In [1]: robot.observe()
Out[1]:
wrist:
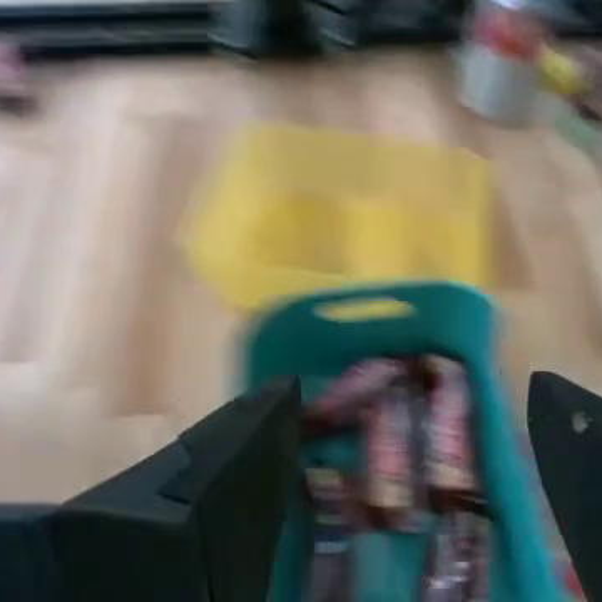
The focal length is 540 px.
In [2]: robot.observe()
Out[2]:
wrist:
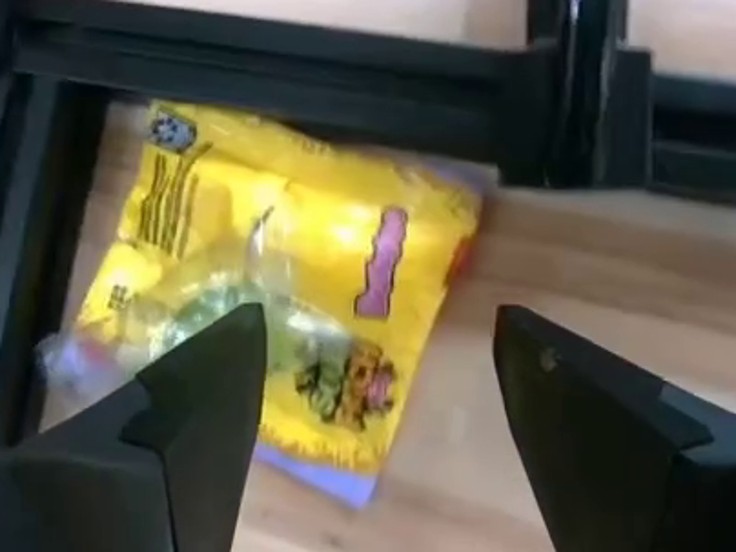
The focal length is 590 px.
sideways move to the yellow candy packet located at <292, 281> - left: 1.9 cm
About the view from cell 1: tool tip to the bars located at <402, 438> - 20.7 cm
